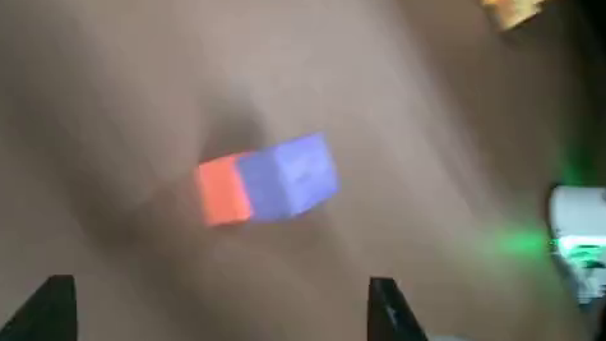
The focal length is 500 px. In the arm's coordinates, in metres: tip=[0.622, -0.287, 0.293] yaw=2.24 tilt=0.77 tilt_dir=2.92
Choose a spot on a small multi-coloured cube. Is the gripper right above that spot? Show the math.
Small multi-coloured cube: pixel (273, 183)
Spot straight below the gripper: (18, 286)
Offset right in the picture ≈ 0.171 m
Offset up in the picture ≈ 0.086 m
Picture right, in the arm's axes = (cos(yaw), sin(yaw)) = (cos(2.24), sin(2.24)) = (-0.620, 0.784)
Picture up, in the arm's axes = (-sin(yaw), cos(yaw)) = (-0.784, -0.620)
Move = offset right · picture right + offset up · picture up = 0.171 · (-0.620, 0.784) + 0.086 · (-0.784, -0.620) = (-0.173, 0.081) m
New position = tip + move = (0.622, -0.287) + (-0.173, 0.081) = (0.449, -0.206) m
Distance to move = √((-0.173)² + 0.081²) = 0.191 m
Lined up (within 0.02 m)? 0.191 ≥ 0.02, so no
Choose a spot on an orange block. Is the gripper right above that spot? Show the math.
Orange block: pixel (226, 204)
Spot straight below the gripper: (18, 286)
Offset right in the picture ≈ 0.169 m
Offset up in the picture ≈ 0.077 m
Picture right, in the arm's axes = (cos(yaw), sin(yaw)) = (cos(2.24), sin(2.24)) = (-0.620, 0.784)
Picture up, in the arm's axes = (-sin(yaw), cos(yaw)) = (-0.784, -0.620)
Move = offset right · picture right + offset up · picture up = 0.169 · (-0.620, 0.784) + 0.077 · (-0.784, -0.620) = (-0.165, 0.085) m
New position = tip + move = (0.622, -0.287) + (-0.165, 0.085) = (0.457, -0.202) m
Distance to move = √((-0.165)² + 0.085²) = 0.186 m
Lined up (within 0.02 m)? 0.186 ≥ 0.02, so no
